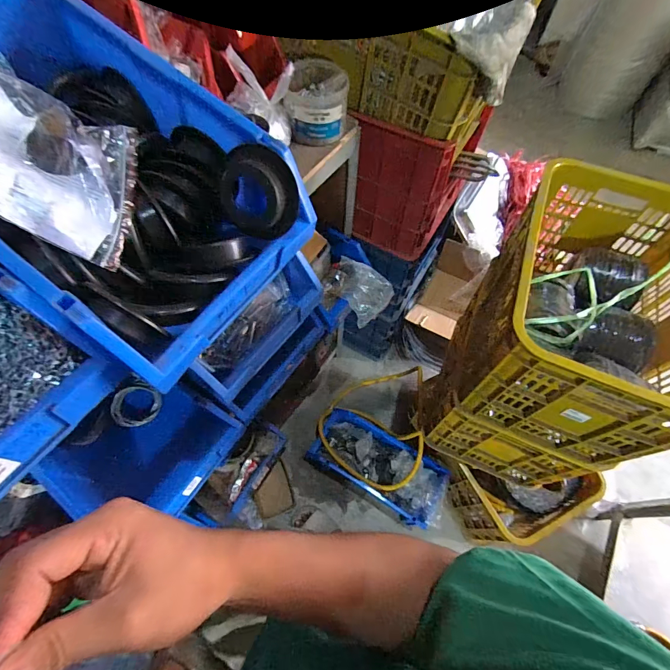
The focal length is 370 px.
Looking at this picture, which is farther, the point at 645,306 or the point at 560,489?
the point at 560,489

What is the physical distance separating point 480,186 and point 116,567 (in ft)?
4.854

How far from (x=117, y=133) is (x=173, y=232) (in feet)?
0.407

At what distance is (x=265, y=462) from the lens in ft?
3.909

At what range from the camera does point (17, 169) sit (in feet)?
1.244

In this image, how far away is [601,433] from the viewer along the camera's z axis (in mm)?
675

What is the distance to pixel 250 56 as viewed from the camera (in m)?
0.699

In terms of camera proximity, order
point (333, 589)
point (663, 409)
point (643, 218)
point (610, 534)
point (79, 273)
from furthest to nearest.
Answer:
point (610, 534) → point (643, 218) → point (663, 409) → point (79, 273) → point (333, 589)

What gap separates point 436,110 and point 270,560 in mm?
724

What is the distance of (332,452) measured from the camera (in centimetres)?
126.7

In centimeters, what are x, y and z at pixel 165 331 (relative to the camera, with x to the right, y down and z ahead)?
(-19.3, -0.4, 41.9)

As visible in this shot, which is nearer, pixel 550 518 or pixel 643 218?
pixel 643 218

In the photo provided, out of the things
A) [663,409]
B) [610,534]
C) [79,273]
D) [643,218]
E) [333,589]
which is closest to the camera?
[333,589]

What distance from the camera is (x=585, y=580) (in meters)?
1.112

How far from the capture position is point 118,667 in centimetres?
25.8

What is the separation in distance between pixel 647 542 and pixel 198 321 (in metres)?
1.487

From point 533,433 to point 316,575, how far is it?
663mm

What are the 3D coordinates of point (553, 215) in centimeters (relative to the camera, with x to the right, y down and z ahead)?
(52.7, -28.9, 88.4)

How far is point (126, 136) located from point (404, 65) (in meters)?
0.484

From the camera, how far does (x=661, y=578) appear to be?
3.611 ft

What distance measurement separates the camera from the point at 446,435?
3.314 ft

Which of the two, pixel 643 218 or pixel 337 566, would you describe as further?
pixel 643 218

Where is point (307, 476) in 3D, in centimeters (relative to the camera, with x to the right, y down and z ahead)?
(-10.0, 51.2, 133.2)
